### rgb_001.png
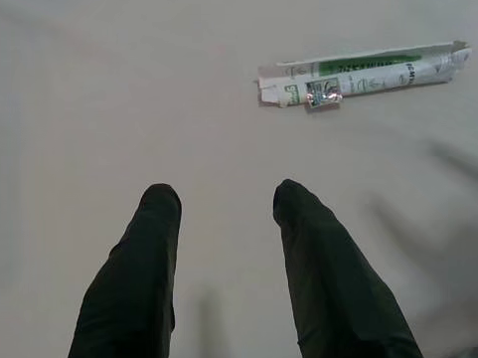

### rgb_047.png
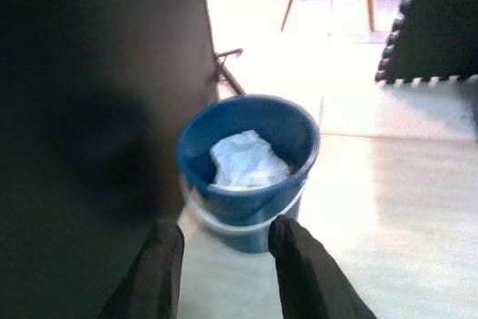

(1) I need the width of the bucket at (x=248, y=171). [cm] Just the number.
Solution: 26.3
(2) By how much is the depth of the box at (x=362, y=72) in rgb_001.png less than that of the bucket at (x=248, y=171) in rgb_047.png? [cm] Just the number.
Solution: 57.2
